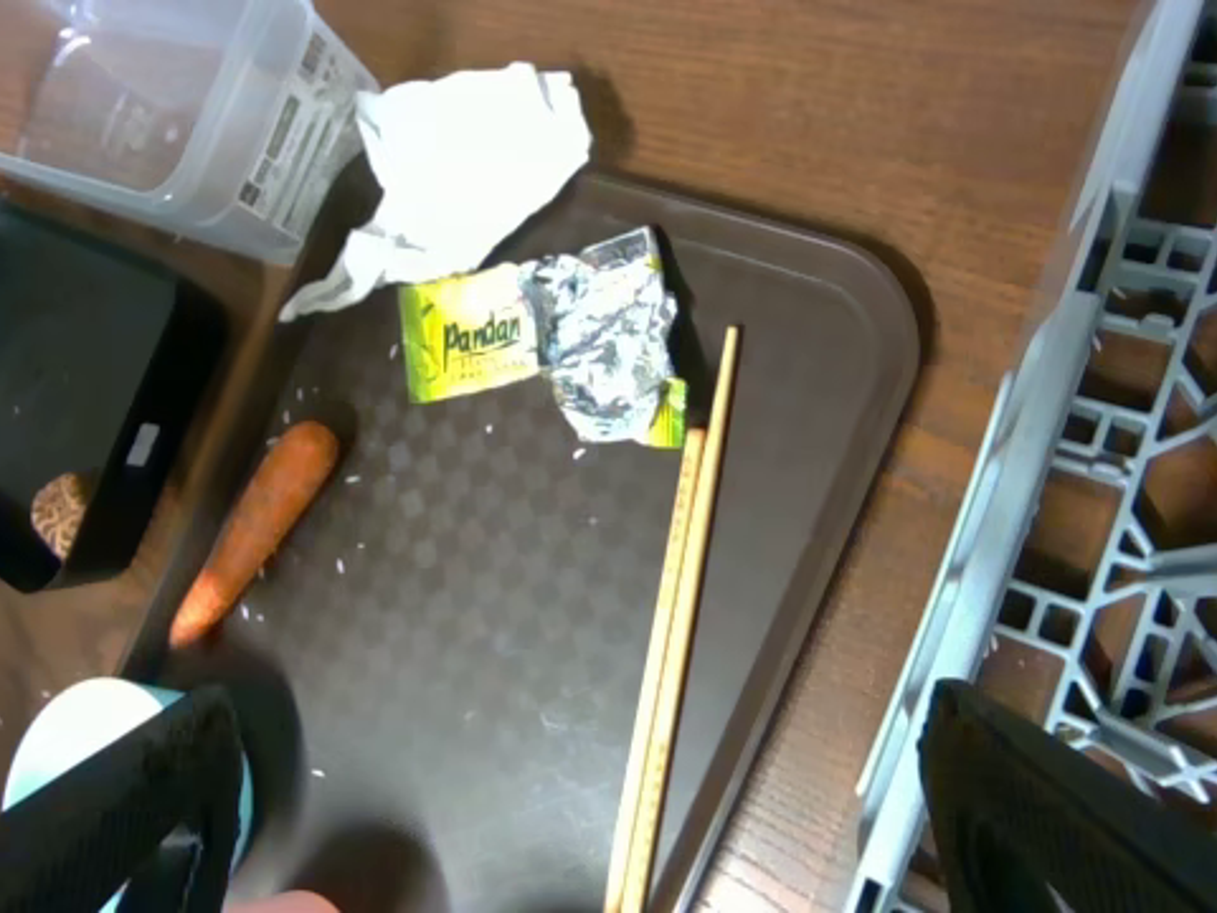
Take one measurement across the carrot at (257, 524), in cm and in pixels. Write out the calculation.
Real size ~ 13.3 cm
Opposite edges: (177, 645), (322, 427)
Apparent size = sqrt((322 - 177)**2 + (645 - 427)**2) = 262 px
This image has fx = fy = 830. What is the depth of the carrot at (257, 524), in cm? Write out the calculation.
Distance = focal length * real size / apparent size = 830 * 13.3 / 262 = 42.1 cm
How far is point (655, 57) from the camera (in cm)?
38.8
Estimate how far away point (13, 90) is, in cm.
55.1
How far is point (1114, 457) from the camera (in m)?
0.276
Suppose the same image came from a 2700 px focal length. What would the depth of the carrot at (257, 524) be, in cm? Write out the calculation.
Distance = focal length * real size / apparent size = 2700 * 13.3 / 262 = 137.1 cm
